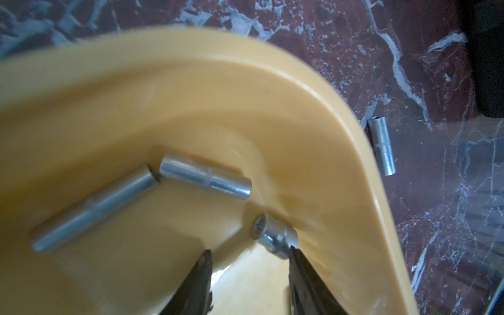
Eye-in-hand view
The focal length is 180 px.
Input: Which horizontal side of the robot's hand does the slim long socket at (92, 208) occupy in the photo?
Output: left
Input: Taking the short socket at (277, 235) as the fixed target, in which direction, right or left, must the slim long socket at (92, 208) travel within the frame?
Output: right
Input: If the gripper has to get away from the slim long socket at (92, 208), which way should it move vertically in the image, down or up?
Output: down
